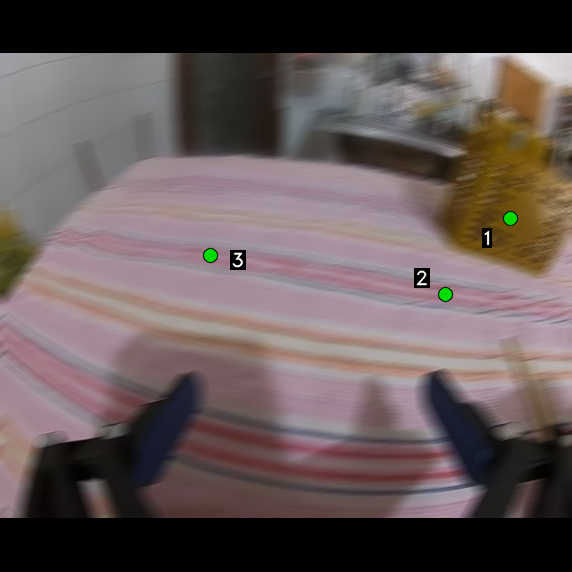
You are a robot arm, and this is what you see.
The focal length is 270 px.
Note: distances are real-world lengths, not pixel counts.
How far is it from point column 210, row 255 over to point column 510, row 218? about 30 cm
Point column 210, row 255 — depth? about 22 cm
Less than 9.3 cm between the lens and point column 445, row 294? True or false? false
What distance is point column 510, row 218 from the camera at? about 21 cm
